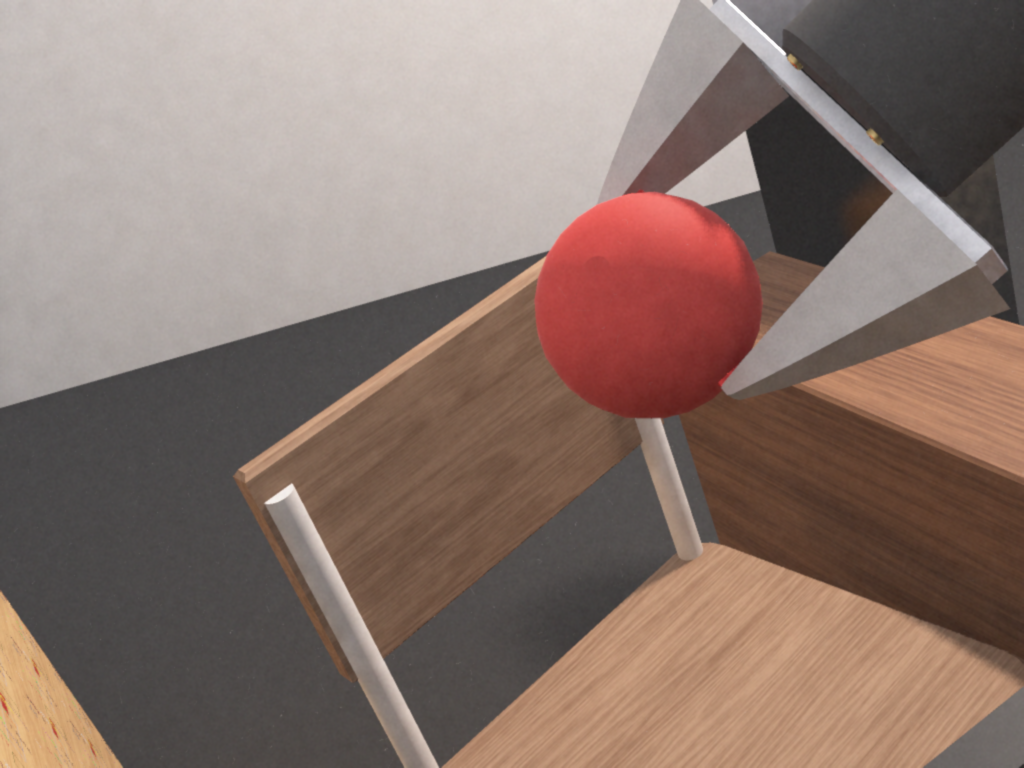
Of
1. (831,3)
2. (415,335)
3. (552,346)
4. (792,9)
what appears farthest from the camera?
(415,335)

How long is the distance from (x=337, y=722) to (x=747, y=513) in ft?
2.812

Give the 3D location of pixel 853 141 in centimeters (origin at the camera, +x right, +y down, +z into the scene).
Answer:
(8.9, -6.3, 31.7)

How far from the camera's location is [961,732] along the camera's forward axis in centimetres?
101.8

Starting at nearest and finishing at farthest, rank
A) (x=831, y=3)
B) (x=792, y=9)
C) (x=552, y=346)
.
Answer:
1. (x=831, y=3)
2. (x=552, y=346)
3. (x=792, y=9)

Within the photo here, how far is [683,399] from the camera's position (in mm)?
327

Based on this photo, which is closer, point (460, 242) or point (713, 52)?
point (713, 52)

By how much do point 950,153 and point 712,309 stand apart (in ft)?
0.229

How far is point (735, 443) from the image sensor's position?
56.76 inches

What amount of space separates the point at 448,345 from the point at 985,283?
80.3cm

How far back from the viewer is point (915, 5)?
29.2 cm

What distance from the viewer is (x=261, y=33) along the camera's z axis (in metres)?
3.139

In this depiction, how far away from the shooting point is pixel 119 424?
336.1cm

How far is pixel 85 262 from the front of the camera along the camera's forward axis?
11.506 ft

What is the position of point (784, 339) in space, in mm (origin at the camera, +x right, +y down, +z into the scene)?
(70, -11, 314)

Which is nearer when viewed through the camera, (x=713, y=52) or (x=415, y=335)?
(x=713, y=52)

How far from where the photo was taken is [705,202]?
329.3cm

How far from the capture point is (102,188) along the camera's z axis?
3.387m

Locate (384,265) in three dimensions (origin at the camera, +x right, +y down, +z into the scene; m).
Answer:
(-0.361, -0.335, 3.450)

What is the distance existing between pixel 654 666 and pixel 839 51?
3.201 ft

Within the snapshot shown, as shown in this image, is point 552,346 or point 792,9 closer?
point 552,346

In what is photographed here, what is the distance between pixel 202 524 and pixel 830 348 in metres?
2.558

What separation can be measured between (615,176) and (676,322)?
0.066m
